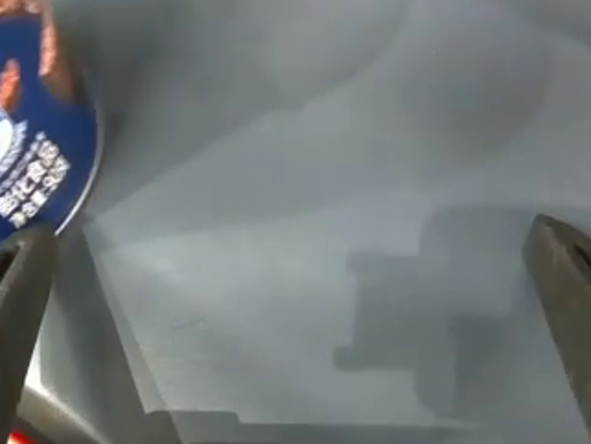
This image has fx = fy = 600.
How far back from the lens is the spot at pixel (225,338)?
roughly 13.0 centimetres
At what distance from the camera does the spot at pixel (542,290) appear?
roughly 12.1 centimetres
does the spot at pixel (13,253) sit closer to the lens than the spot at pixel (479,203) does
yes
whats closer to the camera the spot at pixel (35,186) or the spot at pixel (387,80)
the spot at pixel (35,186)
